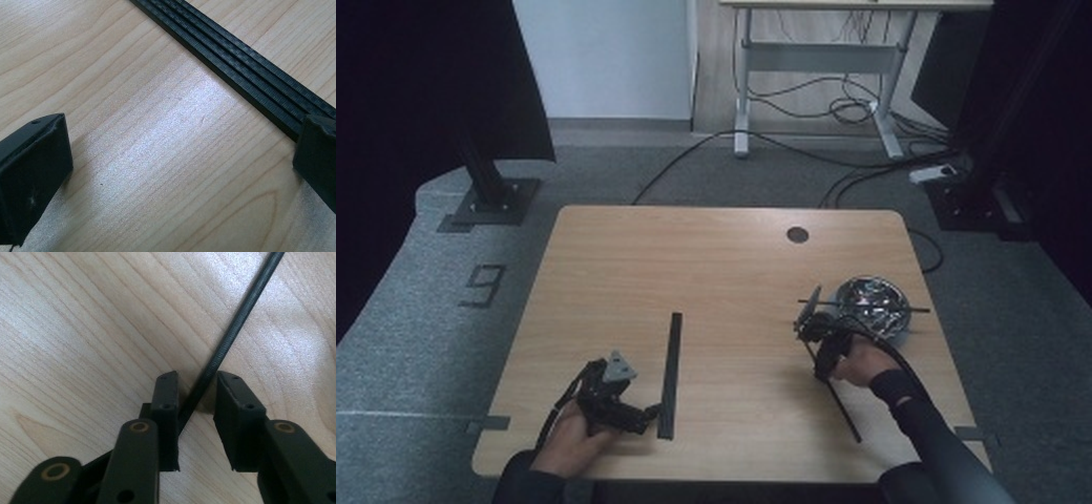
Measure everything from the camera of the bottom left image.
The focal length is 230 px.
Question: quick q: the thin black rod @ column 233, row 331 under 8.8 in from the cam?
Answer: yes

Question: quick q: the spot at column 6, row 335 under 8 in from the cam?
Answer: yes

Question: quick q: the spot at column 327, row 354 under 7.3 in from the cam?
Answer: yes

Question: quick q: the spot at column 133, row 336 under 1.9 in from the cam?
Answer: no

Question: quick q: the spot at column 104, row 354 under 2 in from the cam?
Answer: no

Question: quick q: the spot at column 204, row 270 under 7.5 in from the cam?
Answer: yes

